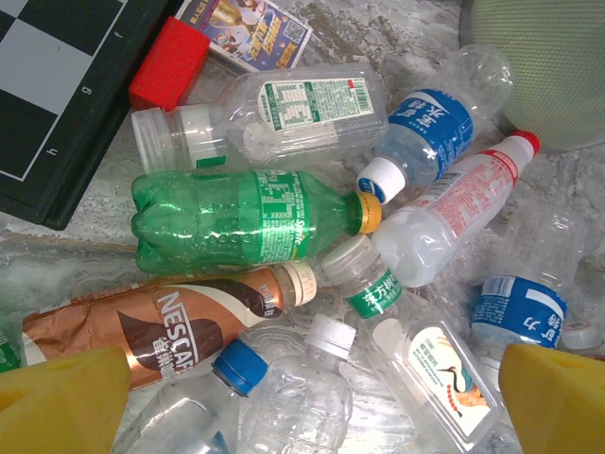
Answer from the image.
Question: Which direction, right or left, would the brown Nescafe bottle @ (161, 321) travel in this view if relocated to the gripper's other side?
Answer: right

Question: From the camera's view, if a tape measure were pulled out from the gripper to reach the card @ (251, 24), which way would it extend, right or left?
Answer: left

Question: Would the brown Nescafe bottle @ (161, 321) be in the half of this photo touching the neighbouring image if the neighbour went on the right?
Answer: no

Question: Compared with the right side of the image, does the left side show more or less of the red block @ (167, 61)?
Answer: more

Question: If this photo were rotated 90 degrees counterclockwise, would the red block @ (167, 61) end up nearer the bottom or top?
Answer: bottom

